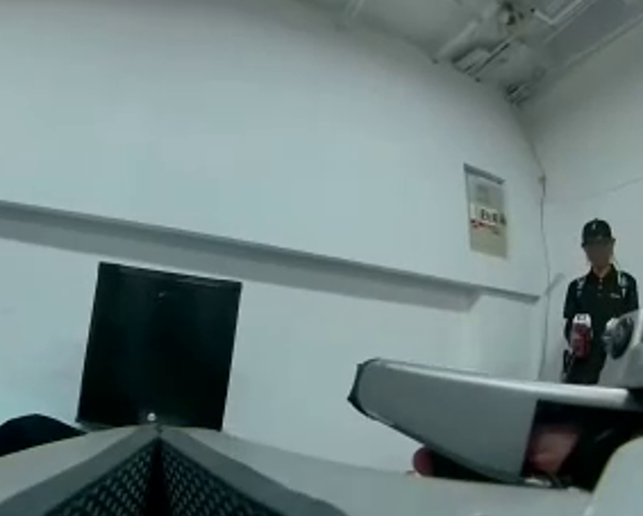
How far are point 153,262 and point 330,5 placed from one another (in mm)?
1979

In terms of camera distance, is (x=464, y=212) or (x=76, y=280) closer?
(x=76, y=280)

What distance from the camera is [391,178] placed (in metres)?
2.04

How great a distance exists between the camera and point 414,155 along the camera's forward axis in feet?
7.10

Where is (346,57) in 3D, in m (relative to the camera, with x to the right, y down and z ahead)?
(0.229, -1.210, 2.053)

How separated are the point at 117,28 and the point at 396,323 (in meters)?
2.24

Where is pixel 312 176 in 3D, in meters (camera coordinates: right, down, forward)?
(-0.033, -0.410, 1.769)

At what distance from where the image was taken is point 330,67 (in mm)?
1974

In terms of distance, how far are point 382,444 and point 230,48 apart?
234.1 cm

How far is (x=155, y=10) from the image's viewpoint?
148.4 centimetres

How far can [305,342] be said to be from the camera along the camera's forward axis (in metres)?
1.77

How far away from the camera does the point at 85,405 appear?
708 mm

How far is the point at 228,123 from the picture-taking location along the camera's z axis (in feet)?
5.19

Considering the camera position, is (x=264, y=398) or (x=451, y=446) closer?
(x=451, y=446)

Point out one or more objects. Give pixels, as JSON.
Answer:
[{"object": "bag", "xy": [32, 439]}]

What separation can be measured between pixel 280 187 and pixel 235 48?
83.0cm

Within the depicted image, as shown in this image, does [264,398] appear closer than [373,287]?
Yes

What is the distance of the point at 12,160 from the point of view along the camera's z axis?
40.50 inches
